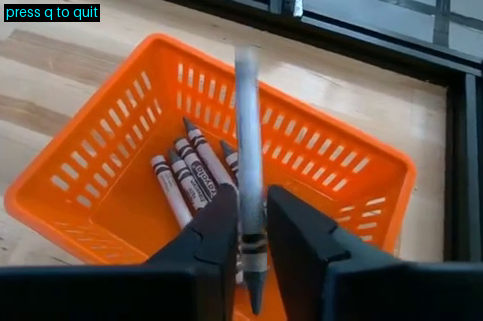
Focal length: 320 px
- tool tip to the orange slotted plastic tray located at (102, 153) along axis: 6 cm
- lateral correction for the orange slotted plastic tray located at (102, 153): 8 cm to the left
